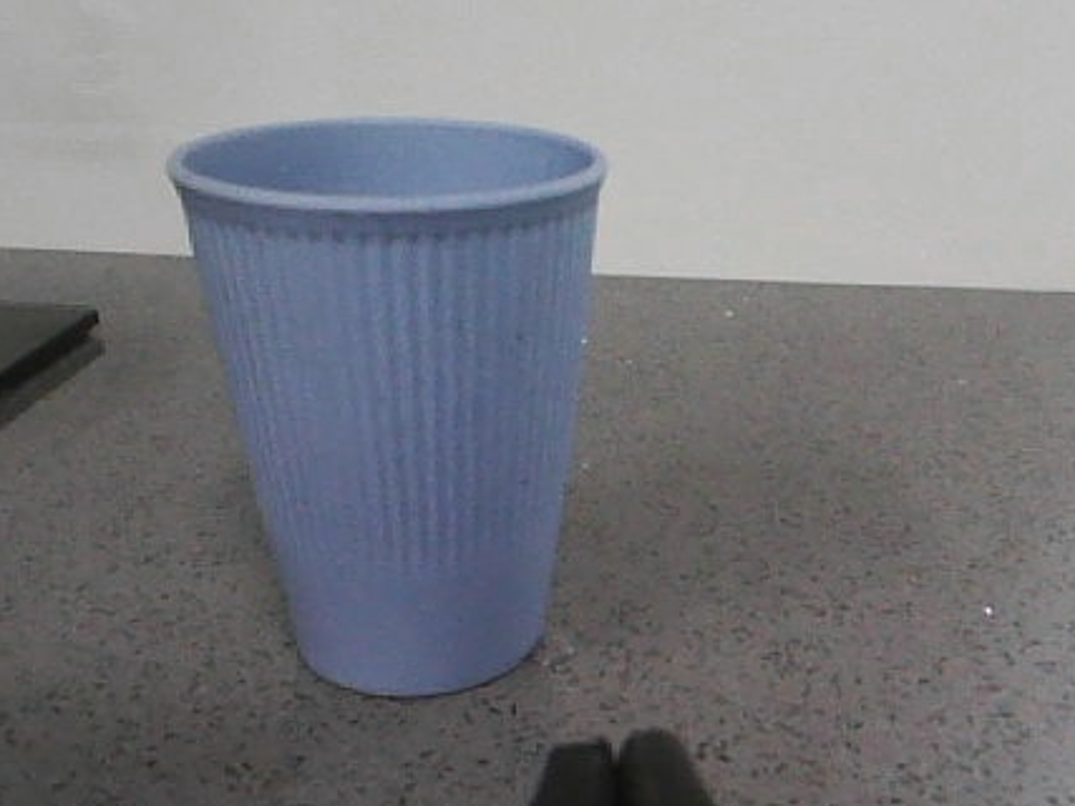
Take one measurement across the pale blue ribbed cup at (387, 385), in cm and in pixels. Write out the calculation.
Real size ≈ 12.6 cm
Edge pixels: (387, 119), (387, 693)
Apparent size = 693 − 119 = 574 px
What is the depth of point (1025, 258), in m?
0.550
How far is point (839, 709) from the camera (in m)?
0.263
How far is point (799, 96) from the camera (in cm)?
52.9
